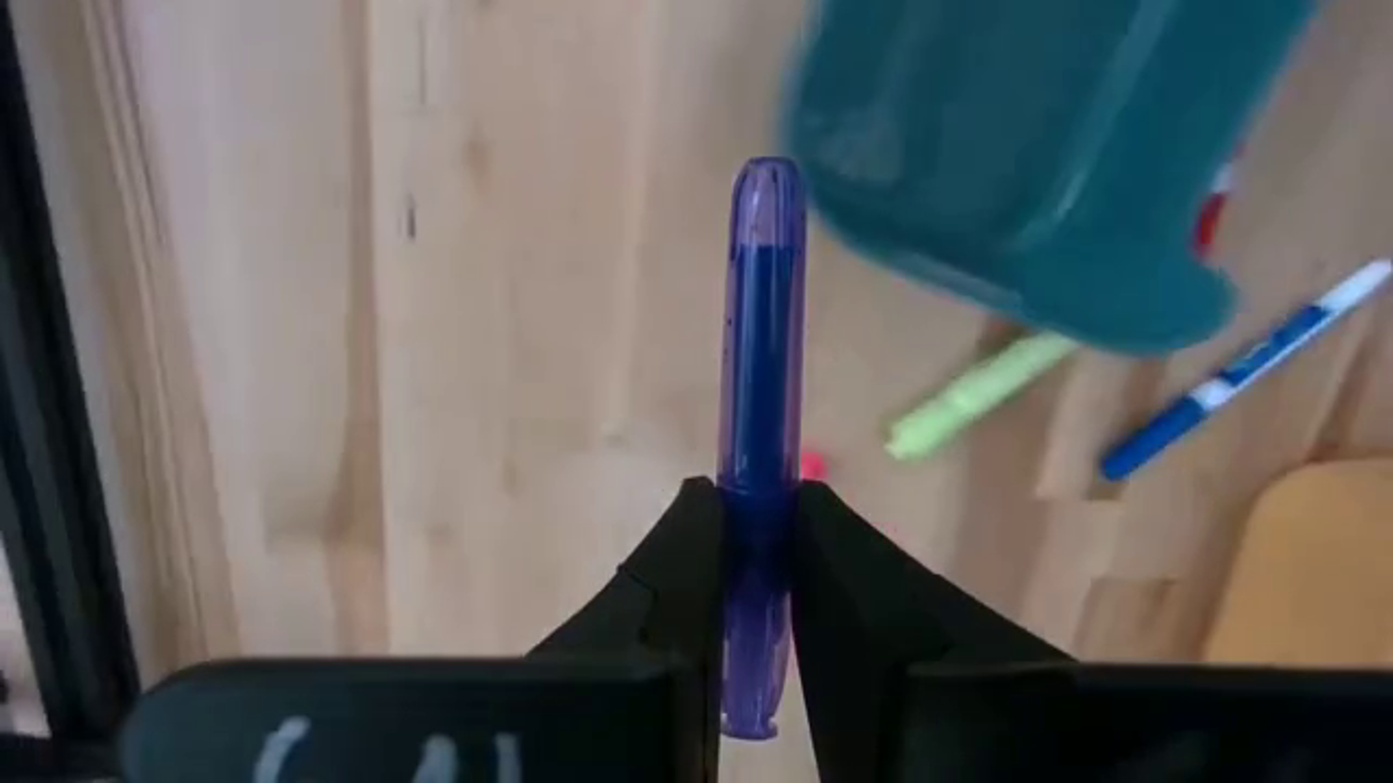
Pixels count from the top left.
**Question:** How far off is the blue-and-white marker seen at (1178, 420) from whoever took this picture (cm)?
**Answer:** about 28.7 centimeters

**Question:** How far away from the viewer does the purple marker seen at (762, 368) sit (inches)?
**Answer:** about 3.4 inches

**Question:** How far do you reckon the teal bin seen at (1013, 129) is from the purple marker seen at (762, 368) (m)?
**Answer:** about 0.204 meters

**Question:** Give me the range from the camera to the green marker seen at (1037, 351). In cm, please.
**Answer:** about 26.0 centimeters

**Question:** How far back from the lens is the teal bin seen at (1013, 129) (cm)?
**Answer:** about 24.2 centimeters

